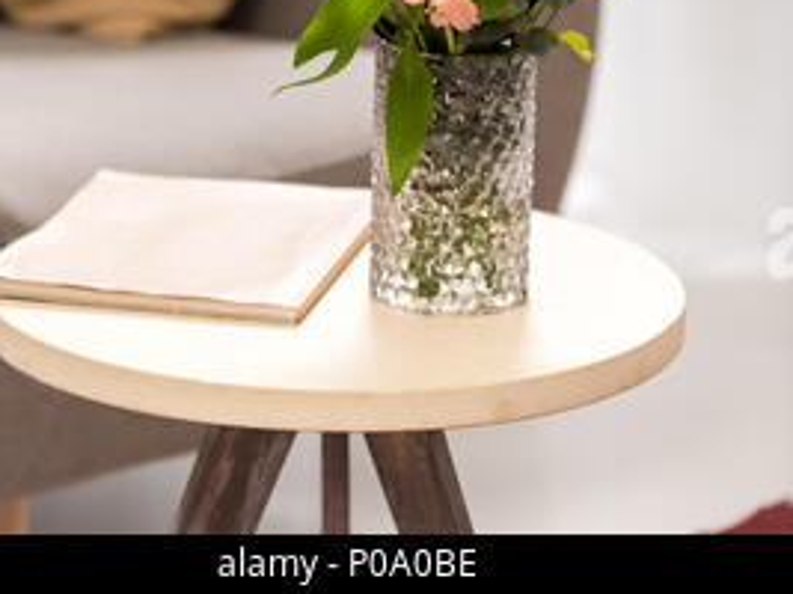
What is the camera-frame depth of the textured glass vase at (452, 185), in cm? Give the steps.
Opposite edges: (457, 56), (447, 314)
Physical size parallel to the image plane ≈ 15.8 cm
Size in the image = sqrt((457 - 447)^2 + (314 - 56)^2) = 258 px
Focal length ≈ 3690 px
Distance = focal length * physical size / size in the image = 3690 * 15.8 / 258 = 226.0 cm
